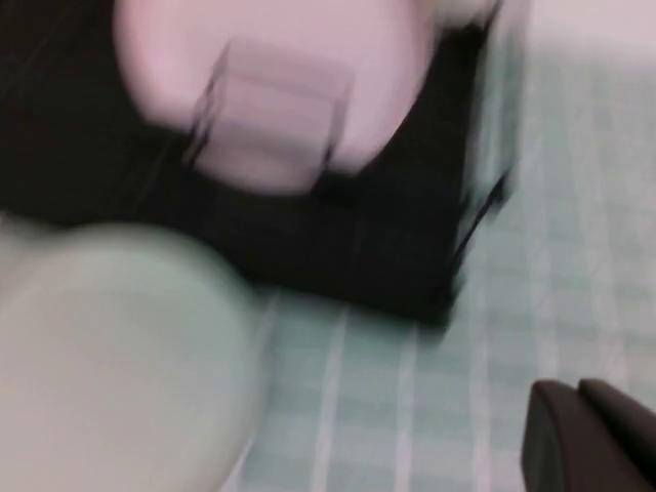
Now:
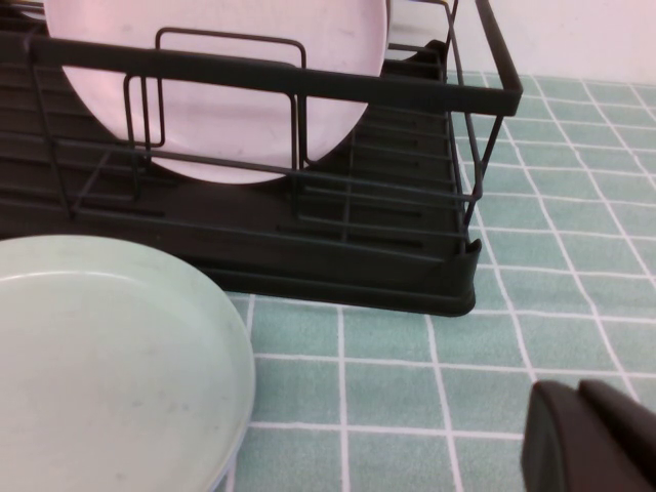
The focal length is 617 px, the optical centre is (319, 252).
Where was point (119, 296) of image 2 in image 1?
[183, 284]
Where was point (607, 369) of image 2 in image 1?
hidden
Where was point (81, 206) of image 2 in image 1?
[153, 189]
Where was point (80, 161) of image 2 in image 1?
[152, 139]
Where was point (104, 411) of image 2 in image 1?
[170, 385]
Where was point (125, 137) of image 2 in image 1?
[193, 130]
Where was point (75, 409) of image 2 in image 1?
[149, 381]
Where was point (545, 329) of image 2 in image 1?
[520, 349]
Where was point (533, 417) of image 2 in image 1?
on the gripper
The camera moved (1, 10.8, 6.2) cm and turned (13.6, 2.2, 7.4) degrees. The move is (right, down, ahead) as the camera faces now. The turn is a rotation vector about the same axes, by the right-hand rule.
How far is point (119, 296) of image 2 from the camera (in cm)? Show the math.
In image 1: (183, 284)
Lens distortion: small
Without the rotation = (183, 284) rotated by (-13.6, -2.2, -7.4) degrees = (166, 456)
Parallax in y = 456 - 296 = 160 px
Pixels from centre = 456 - 252 = 204 px
Depth = (focal length * move down - pixels from centre * move ahead) / parallax = (617 * 10.8 - 204 * 6.2) / 160 = (6663.6 - 1264.8) / 160 = 5398.8 / 160 = 33.7 cm
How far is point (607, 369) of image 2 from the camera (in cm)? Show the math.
In image 1: hidden, so can't triangulate
Depth ≈ 33.6 cm
